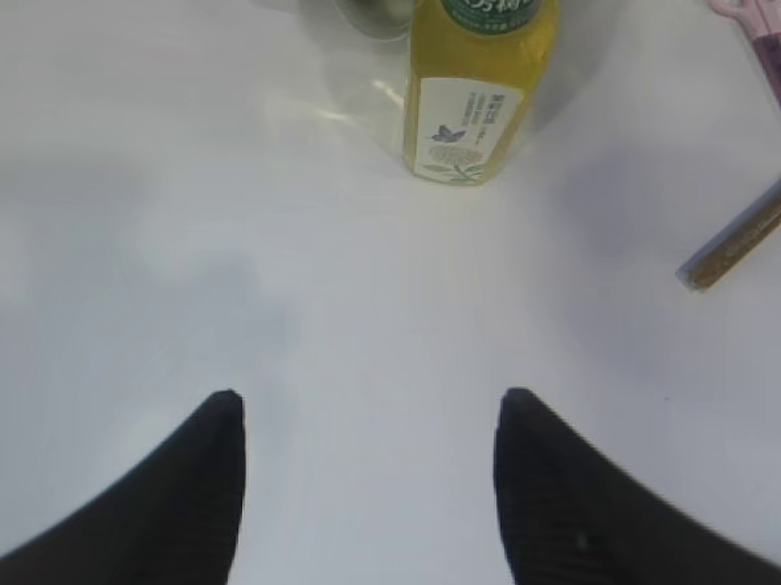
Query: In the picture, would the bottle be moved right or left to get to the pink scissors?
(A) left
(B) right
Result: (B) right
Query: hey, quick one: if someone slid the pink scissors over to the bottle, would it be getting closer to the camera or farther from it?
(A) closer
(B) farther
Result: (A) closer
